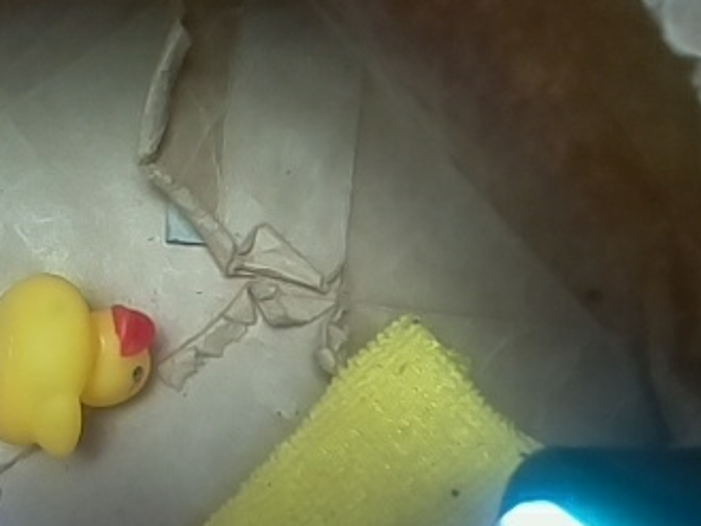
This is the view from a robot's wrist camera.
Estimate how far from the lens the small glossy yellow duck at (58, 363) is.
About 11.6 cm.
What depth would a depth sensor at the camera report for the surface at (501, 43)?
About 15.1 cm.
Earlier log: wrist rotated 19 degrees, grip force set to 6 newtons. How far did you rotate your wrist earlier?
I rotated my wrist 19 degrees.
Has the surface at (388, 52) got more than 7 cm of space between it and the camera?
Yes.
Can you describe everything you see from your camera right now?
A glossy toy duck with a red beak is at the left edge, and a textured yellow cloth-like piece reaches up from the bottom. Between and above them is a creased, pale, strip-like material on a grey-white surface. A blurry brown area fills the upper right, and a dark object with a bright blue-white glow is in the bottom right corner.
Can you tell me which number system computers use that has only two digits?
Binary
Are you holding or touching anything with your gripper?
I can't see my gripper clearly enough to tell whether it is holding or touching anything.
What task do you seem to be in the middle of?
I can't tell for certain, but I may be handling or tidying the items on this pale surface.
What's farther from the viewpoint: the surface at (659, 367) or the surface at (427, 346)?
The surface at (659, 367).
